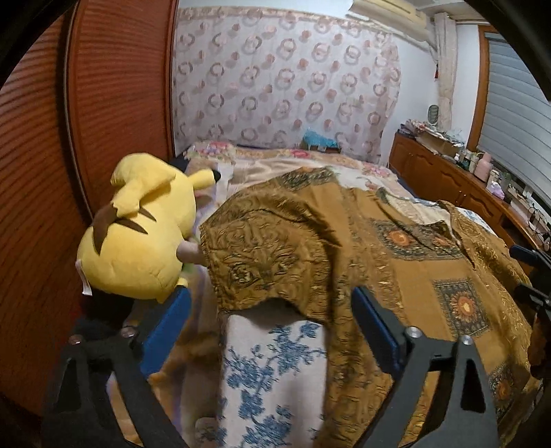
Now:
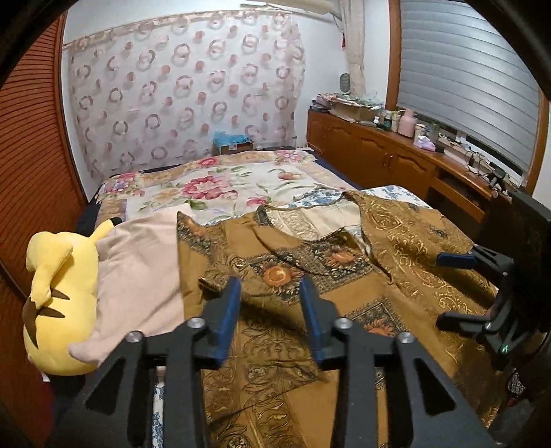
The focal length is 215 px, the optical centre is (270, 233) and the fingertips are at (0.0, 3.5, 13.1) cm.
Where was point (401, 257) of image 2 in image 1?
[478, 258]
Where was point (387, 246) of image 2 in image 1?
[470, 246]
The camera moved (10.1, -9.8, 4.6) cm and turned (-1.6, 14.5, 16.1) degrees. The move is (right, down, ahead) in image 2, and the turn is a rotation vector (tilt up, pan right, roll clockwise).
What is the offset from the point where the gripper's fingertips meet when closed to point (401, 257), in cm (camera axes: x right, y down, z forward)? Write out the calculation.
Same point in image 1: (478, 258)
Lens distortion: too large to triangulate
Depth by eye ≈ 28.9 cm
Right of the camera ≈ 20.5 cm
Down from the camera ≈ 3.8 cm
Offset = (right, down, depth) − fingertips = (20.5, 3.8, 28.9) − (0.0, 3.5, 13.1) = (20.5, 0.3, 15.8) cm
Between the fingers? no
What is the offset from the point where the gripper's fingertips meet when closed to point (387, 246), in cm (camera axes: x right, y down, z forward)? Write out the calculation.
Same point in image 1: (470, 246)
Lens distortion: too large to triangulate
Depth by eye ≈ 29.9 cm
Right of the camera ≈ 18.3 cm
Down from the camera ≈ 2.1 cm
Offset = (right, down, depth) − fingertips = (18.3, 2.1, 29.9) − (0.0, 3.5, 13.1) = (18.3, -1.4, 16.8) cm
Between the fingers? no
